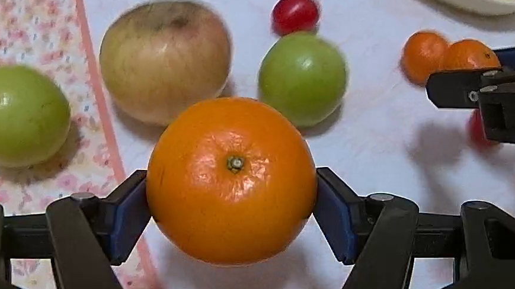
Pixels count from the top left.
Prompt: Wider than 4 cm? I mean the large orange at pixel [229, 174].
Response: Yes

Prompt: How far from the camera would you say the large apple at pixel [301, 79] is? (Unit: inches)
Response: Close to 9.3 in.

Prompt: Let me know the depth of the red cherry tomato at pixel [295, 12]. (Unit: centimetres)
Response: 30.2 cm.

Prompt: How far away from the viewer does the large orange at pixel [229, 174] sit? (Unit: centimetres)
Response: Approximately 12.4 cm.

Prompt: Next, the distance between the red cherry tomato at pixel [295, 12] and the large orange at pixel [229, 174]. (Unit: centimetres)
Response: Looks like 19.7 cm.

